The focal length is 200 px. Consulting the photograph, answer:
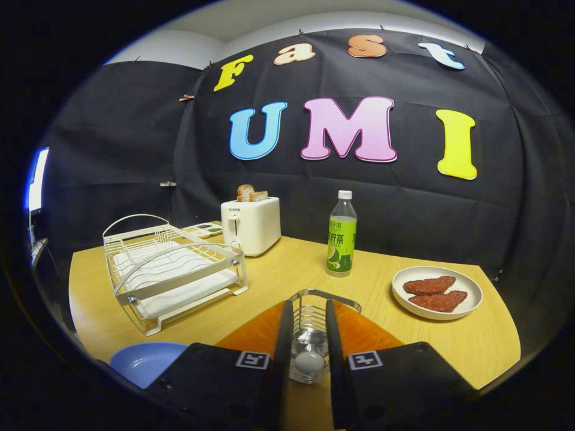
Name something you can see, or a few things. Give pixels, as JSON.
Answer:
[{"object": "spoon", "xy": [309, 361]}, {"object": "wire basket", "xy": [309, 311]}]

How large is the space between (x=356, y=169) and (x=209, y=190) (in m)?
0.743

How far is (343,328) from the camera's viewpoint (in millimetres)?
93

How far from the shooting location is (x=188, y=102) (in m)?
0.961

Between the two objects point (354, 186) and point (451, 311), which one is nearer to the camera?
point (451, 311)

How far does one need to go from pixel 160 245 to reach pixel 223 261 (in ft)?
1.273

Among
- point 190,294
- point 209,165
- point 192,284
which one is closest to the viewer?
point 190,294

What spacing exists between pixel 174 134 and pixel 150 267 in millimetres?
990

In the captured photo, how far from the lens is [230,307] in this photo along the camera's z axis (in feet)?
0.982

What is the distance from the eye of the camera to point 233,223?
48.9 centimetres

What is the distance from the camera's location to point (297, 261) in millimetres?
490

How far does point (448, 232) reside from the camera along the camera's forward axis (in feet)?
1.598

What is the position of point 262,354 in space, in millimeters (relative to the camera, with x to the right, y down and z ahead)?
(-14, 68, 64)

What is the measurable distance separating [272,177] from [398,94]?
0.622 m

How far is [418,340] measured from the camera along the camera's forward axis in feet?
0.548

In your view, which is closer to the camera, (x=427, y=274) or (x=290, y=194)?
(x=427, y=274)

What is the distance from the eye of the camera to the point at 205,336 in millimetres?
218

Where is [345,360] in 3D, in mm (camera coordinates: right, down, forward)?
(23, 73, 60)
